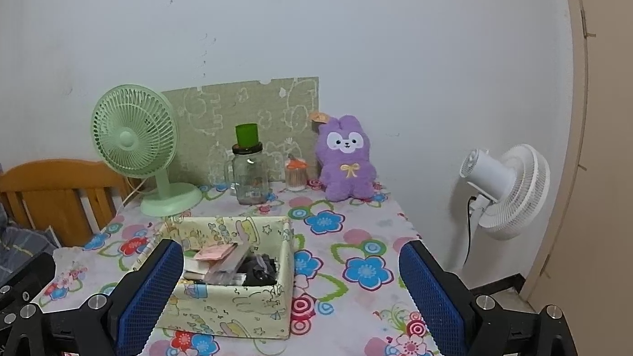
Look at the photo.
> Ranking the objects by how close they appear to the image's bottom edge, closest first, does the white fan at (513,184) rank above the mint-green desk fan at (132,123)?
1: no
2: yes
2
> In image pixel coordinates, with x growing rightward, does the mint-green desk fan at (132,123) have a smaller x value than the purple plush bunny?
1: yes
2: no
1
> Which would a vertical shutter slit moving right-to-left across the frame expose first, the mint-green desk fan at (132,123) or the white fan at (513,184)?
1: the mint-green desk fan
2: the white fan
2
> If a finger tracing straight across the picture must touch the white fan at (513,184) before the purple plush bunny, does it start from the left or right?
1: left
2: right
2
